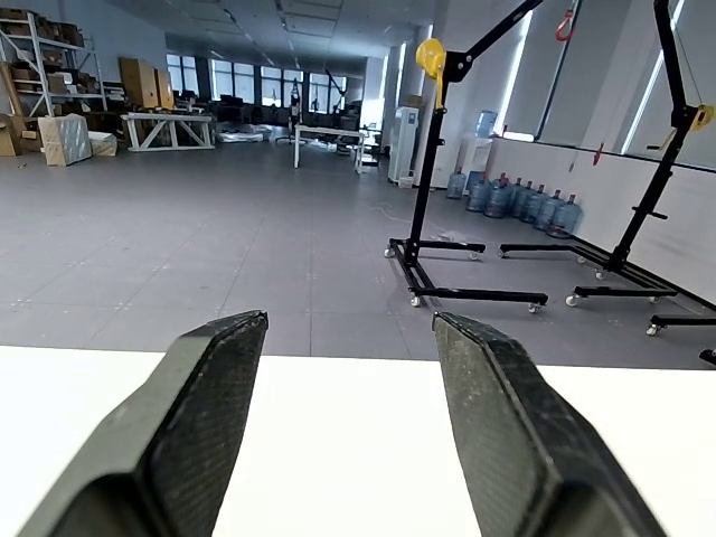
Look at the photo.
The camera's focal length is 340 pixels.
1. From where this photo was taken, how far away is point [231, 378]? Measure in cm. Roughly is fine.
8 centimetres.
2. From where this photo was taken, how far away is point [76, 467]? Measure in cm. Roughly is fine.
5 centimetres.
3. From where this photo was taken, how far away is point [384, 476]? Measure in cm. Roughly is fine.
31 centimetres.
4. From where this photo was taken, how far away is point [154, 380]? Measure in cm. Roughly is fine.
6 centimetres.
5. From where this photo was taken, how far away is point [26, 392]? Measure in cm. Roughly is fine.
35 centimetres.
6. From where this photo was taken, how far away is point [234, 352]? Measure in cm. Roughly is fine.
8 centimetres.
